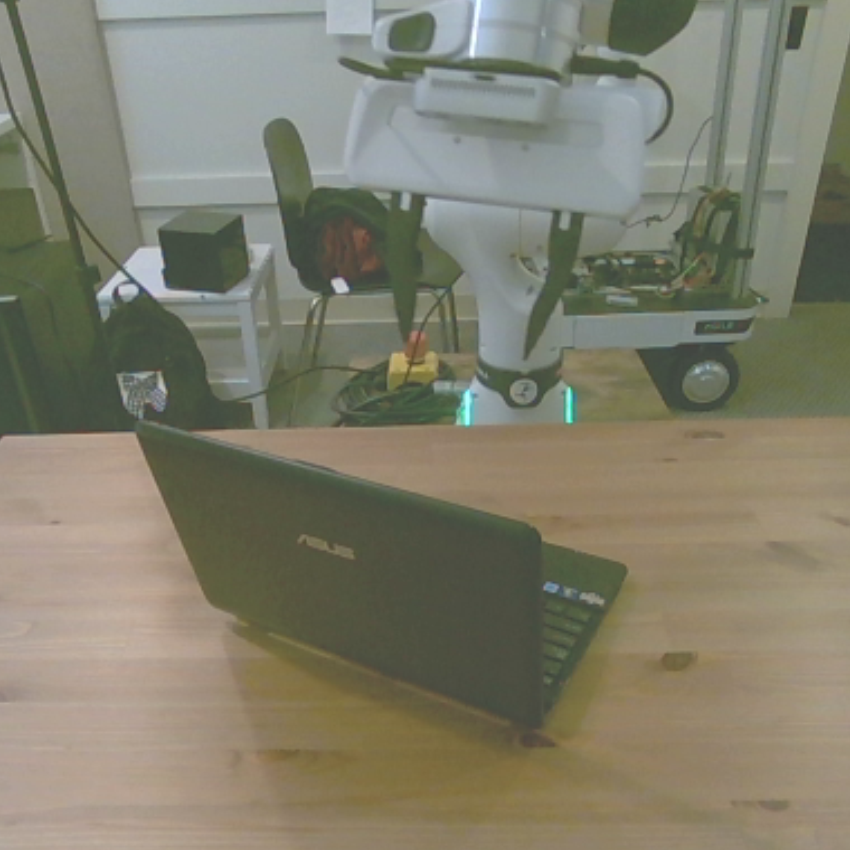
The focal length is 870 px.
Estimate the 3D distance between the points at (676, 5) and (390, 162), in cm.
22.4
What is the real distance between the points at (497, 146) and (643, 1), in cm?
15.4
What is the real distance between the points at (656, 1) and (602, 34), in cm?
4.3
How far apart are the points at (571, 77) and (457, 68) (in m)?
0.072
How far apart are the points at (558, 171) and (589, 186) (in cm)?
2.2
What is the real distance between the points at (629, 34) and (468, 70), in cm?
14.5
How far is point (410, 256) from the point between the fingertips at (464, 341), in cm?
6.8
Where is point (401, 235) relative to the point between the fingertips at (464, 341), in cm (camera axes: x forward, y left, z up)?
-1.5, 4.3, 6.8
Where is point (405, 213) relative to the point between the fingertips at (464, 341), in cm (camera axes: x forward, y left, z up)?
-1.9, 4.0, 8.2
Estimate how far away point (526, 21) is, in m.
0.509
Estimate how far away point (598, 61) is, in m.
0.536
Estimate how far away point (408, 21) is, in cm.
53.5
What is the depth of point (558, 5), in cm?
51.1
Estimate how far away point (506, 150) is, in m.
0.549
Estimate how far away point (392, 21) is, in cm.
53.8
